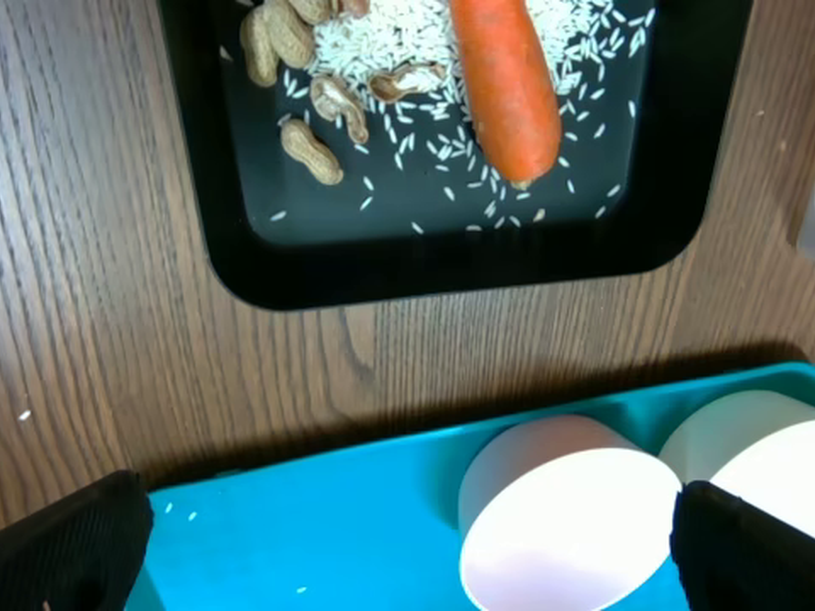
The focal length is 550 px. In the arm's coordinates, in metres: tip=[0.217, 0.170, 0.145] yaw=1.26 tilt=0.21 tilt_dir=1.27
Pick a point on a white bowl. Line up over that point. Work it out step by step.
White bowl: at (786, 455)
Spot straight below the gripper: (334, 231)
Gap right in the image ≈ 0.220 m
Gap up in the image ≈ -0.117 m
Image right, in the arm's axes = (cos(yaw), sin(yaw)) = (cos(1.26), sin(1.26)) = (0.306, 0.952)
Image up, in the arm's axes = (-sin(yaw), cos(yaw)) = (-0.952, 0.306)
Move = gap right · image right + gap up · image up = 0.220 · (0.306, 0.952) + (-0.117) · (-0.952, 0.306) = (0.179, 0.174) m
Target = tip + move = (0.217, 0.170) + (0.179, 0.174) = (0.396, 0.344) m
Length of the move = √(0.179² + 0.174²) = 0.250 m
Lined up to begin with (within 0.02 m)? 0.250 ≥ 0.02, so no
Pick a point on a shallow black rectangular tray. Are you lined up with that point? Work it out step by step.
Shallow black rectangular tray: at (326, 262)
Spot straight below the gripper: (334, 231)
Gap right in the image ≈ -0.004 m
Gap up in the image ≈ -0.011 m
Image right, in the arm's axes = (cos(yaw), sin(yaw)) = (cos(1.26), sin(1.26)) = (0.306, 0.952)
Image up, in the arm's axes = (-sin(yaw), cos(yaw)) = (-0.952, 0.306)
Move = gap right · image right + gap up · image up = -0.004 · (0.306, 0.952) + (-0.011) · (-0.952, 0.306) = (0.009, -0.007) m
Target = tip + move = (0.217, 0.170) + (0.009, -0.007) = (0.226, 0.163) m
Length of the move = √(0.009² + (-0.007)²) = 0.011 m
Lined up (within 0.02 m)? 0.011 < 0.02, so yes
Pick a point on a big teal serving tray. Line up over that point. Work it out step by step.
Big teal serving tray: at (321, 532)
Spot straight below the gripper: (334, 231)
Gap right in the image ≈ -0.015 m
Gap up in the image ≈ -0.171 m
Image right, in the arm's axes = (cos(yaw), sin(yaw)) = (cos(1.26), sin(1.26)) = (0.306, 0.952)
Image up, in the arm's axes = (-sin(yaw), cos(yaw)) = (-0.952, 0.306)
Move = gap right · image right + gap up · image up = -0.015 · (0.306, 0.952) + (-0.171) · (-0.952, 0.306) = (0.158, -0.067) m
Target = tip + move = (0.217, 0.170) + (0.158, -0.067) = (0.375, 0.103) m
Length of the move = √(0.158² + (-0.067)²) = 0.172 m
Lined up to begin with (within 0.02 m)? 0.172 ≥ 0.02, so no
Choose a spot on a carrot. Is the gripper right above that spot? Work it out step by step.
Carrot: at (506, 73)
Spot straight below the gripper: (334, 231)
Gap right in the image ≈ 0.059 m
Gap up in the image ≈ 0.062 m
Image right, in the arm's axes = (cos(yaw), sin(yaw)) = (cos(1.26), sin(1.26)) = (0.306, 0.952)
Image up, in the arm's axes = (-sin(yaw), cos(yaw)) = (-0.952, 0.306)
Move = gap right · image right + gap up · image up = 0.059 · (0.306, 0.952) + 0.062 · (-0.952, 0.306) = (-0.041, 0.075) m
Target = tip + move = (0.217, 0.170) + (-0.041, 0.075) = (0.176, 0.245) m
Length of the move = √((-0.041)² + 0.075²) = 0.085 m
Lined up (within 0.02 m)? 0.085 ≥ 0.02, so no
